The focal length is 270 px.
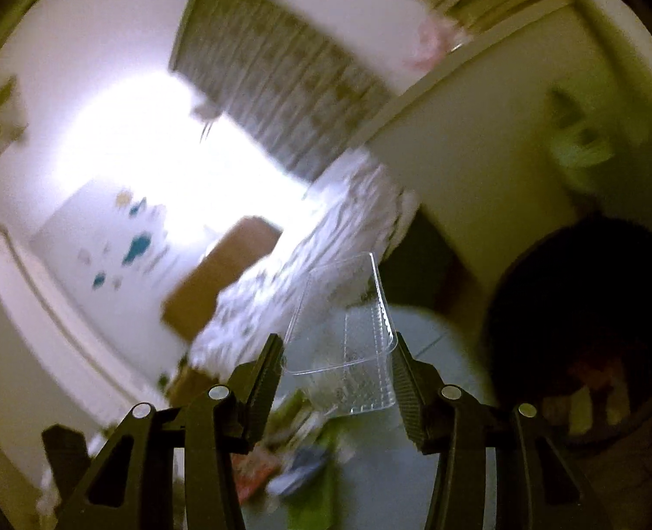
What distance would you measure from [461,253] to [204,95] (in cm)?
265.3

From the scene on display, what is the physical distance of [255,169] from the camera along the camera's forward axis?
8.347 ft

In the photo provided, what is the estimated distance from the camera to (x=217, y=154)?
8.367 ft

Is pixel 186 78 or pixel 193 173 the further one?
pixel 193 173

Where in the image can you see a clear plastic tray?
(351, 348)

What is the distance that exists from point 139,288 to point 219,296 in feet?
2.865

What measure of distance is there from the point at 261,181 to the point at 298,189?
0.452 m

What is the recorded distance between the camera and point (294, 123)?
1.941m

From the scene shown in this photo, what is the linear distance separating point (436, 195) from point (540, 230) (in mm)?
265

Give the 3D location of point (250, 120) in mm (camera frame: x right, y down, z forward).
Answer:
(-675, -1297, 2094)

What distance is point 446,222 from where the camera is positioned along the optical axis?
60.5 cm

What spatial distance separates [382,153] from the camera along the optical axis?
55.3 cm

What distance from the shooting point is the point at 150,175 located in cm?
250.9

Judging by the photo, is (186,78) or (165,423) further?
(186,78)

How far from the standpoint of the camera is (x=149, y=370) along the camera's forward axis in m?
2.004

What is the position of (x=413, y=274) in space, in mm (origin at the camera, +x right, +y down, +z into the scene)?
(310, 32, 916)

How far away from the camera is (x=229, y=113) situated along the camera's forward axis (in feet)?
6.980
